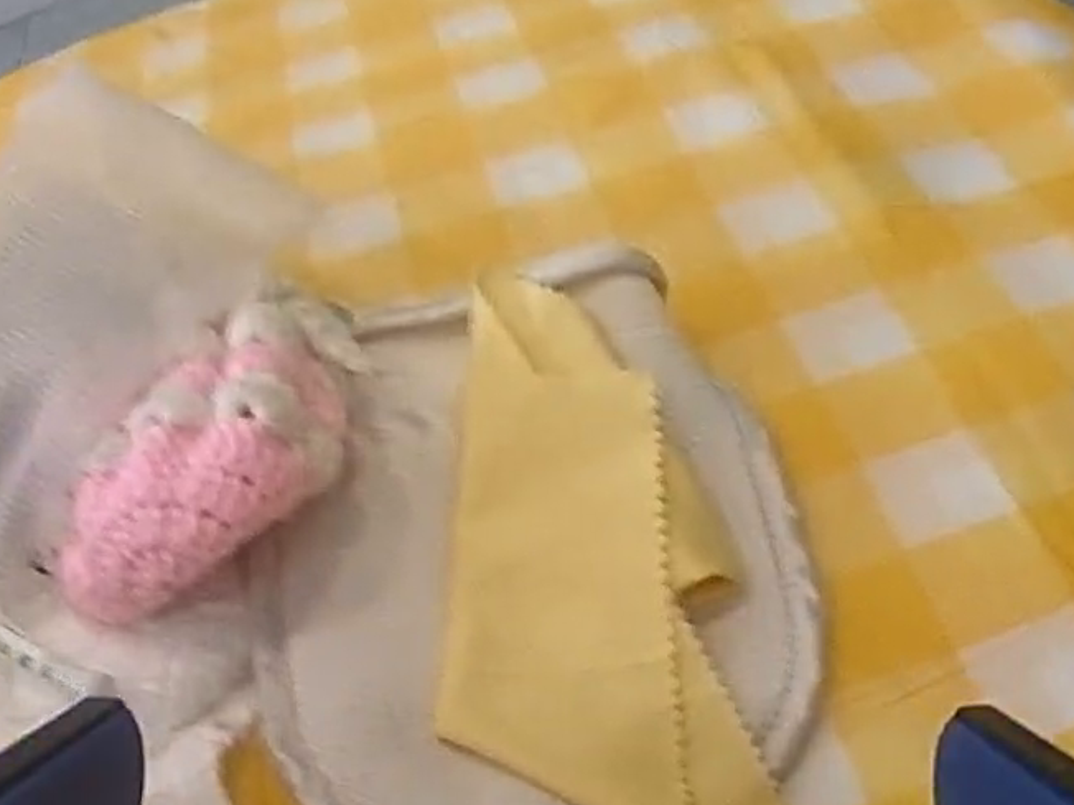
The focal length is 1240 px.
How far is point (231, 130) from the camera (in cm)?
45.8
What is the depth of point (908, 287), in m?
0.336
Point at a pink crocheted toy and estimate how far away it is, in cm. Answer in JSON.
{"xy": [228, 445], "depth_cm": 26.3}
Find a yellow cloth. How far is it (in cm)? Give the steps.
Pixel: (583, 682)
Endpoints: (447, 604), (729, 545)
Span in pixels = √((729 - 447)² + (604 - 545)²) = 288 px
Physical span ≈ 6.4 cm
Distance from the camera = focal length × physical span / span in pixels = 1240 × 6.4 / 288 = 27.6 cm
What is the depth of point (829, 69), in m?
0.413
